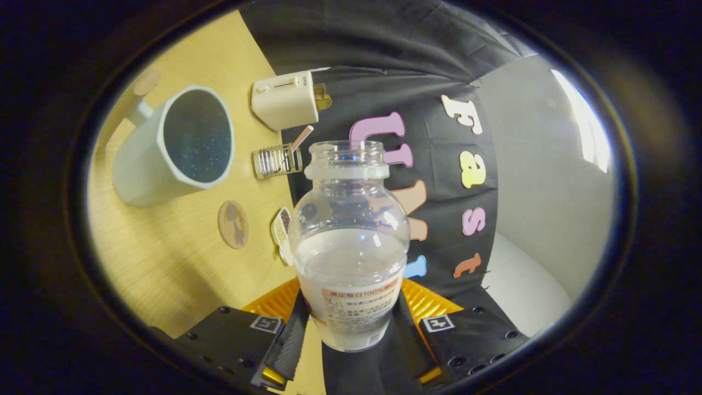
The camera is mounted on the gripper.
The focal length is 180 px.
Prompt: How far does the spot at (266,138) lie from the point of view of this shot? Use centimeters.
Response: roughly 43.1 centimetres

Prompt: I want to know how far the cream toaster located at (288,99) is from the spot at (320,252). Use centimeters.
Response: roughly 41.6 centimetres

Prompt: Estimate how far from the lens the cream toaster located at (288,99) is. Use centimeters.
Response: roughly 32.7 centimetres

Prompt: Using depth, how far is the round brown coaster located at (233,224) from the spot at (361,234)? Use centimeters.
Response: roughly 24.3 centimetres

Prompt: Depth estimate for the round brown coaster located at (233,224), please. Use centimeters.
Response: roughly 23.1 centimetres

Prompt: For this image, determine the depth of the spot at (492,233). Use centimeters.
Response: roughly 108.1 centimetres

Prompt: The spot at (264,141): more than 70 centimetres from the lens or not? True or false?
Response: false

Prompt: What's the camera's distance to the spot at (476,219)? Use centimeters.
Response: roughly 100.3 centimetres

